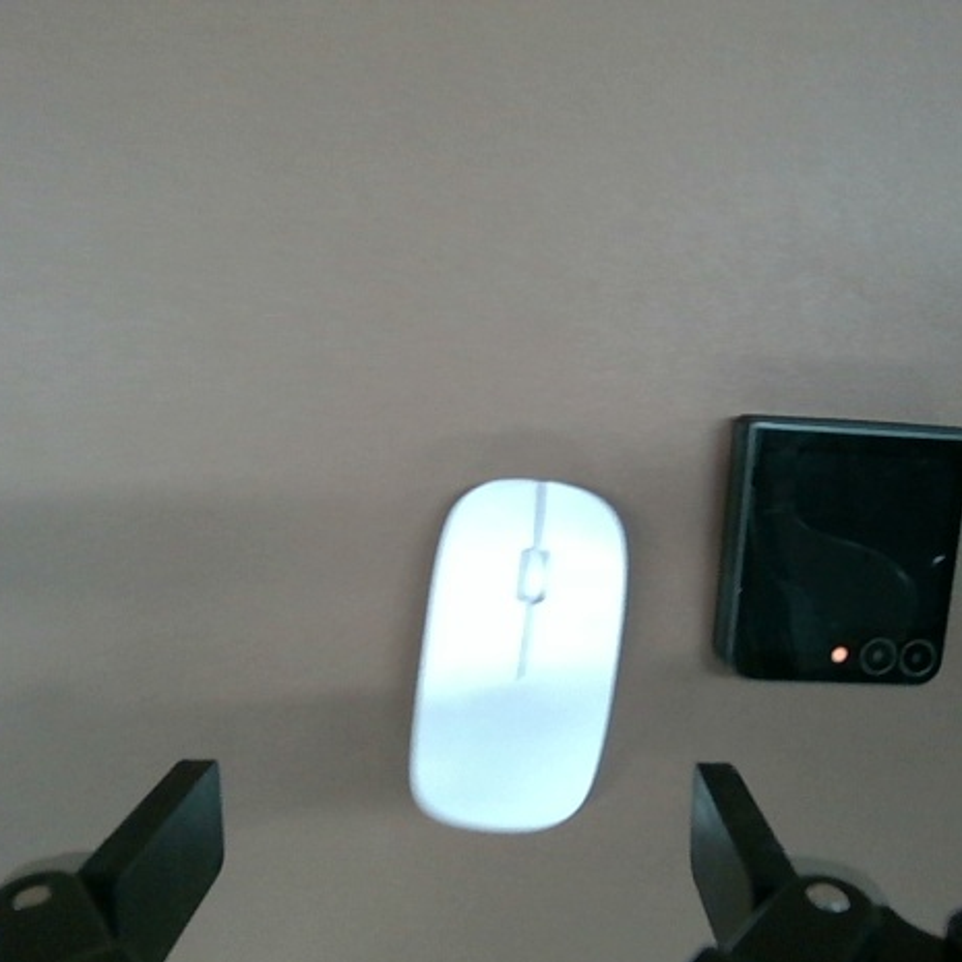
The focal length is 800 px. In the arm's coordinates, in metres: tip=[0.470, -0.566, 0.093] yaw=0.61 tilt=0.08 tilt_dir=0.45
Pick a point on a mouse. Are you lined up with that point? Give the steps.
Mouse: pixel (520, 650)
Spot straight below the gripper: (454, 694)
Gap right in the image ≈ 0.020 m
Gap up in the image ≈ 0.013 m
Image right, in the arm's axes = (cos(yaw), sin(yaw)) = (cos(0.61), sin(0.61)) = (0.820, 0.573)
Image up, in the arm's axes = (-sin(yaw), cos(yaw)) = (-0.573, 0.820)
Move = gap right * image right + gap up * image up = 0.020 * (0.820, 0.573) + 0.013 * (-0.573, 0.820) = (0.009, 0.022) m
Goal = tip + move = (0.470, -0.566) + (0.009, 0.022) = (0.479, -0.544) m
Length of the move = sqrt(0.009^2 + 0.022^2) = 0.024 m
Lined up (within 0.02 m)? 0.024 >= 0.02, so no
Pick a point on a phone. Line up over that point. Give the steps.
Phone: pixel (847, 545)
Spot straight below the gripper: (454, 694)
Gap right in the image ≈ 0.123 m
Gap up in the image ≈ 0.040 m
Image right, in the arm's axes = (cos(yaw), sin(yaw)) = (cos(0.61), sin(0.61)) = (0.820, 0.573)
Image up, in the arm's axes = (-sin(yaw), cos(yaw)) = (-0.573, 0.820)
Move = gap right * image right + gap up * image up = 0.123 * (0.820, 0.573) + 0.040 * (-0.573, 0.820) = (0.078, 0.103) m
Goal = tip + move = (0.470, -0.566) + (0.078, 0.103) = (0.548, -0.463) m
Length of the move = sqrt(0.078^2 + 0.103^2) = 0.129 m
Lined up already (within 0.02 m)? 0.129 >= 0.02, so no
